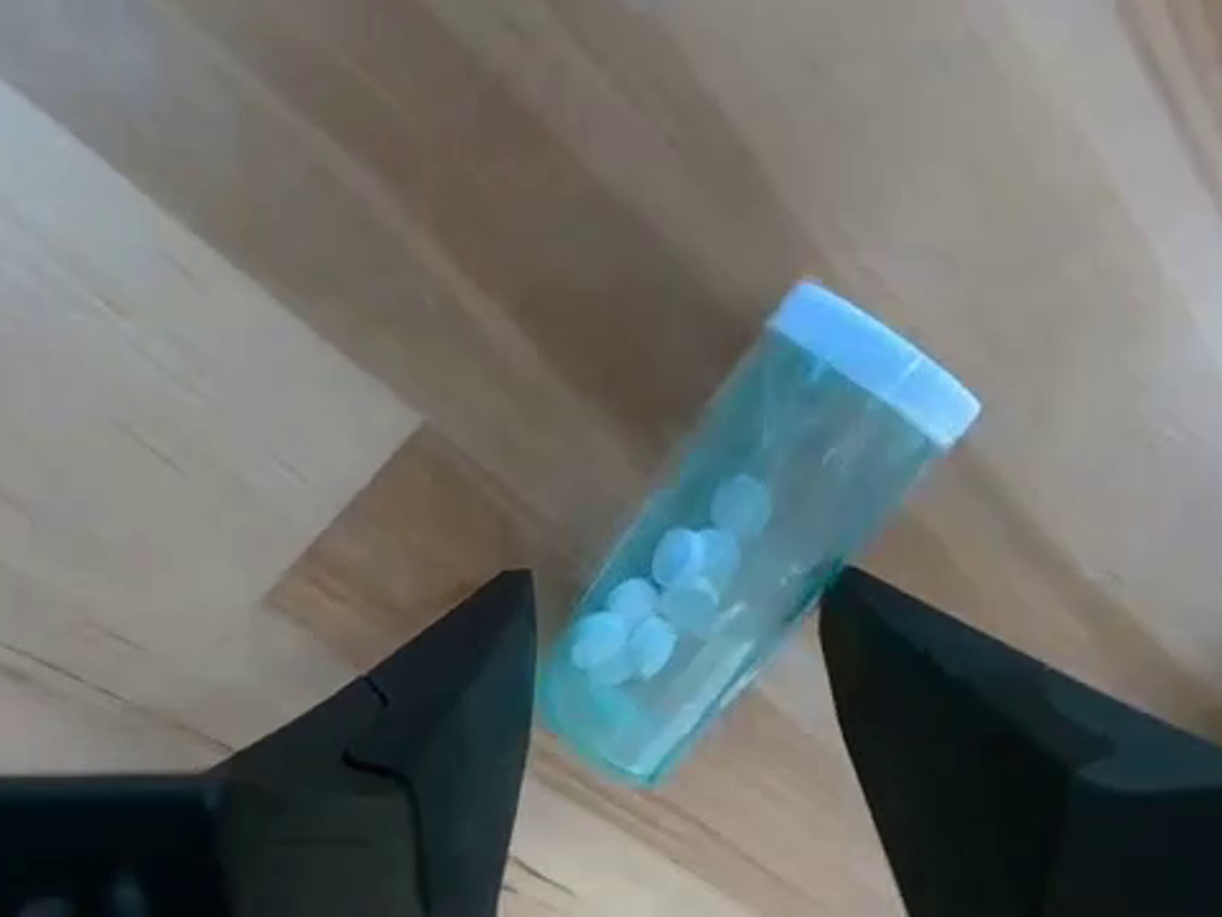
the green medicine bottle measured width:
2.4 centimetres
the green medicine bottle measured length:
6.4 centimetres
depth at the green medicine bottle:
9.6 centimetres
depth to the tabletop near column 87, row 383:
8.7 centimetres
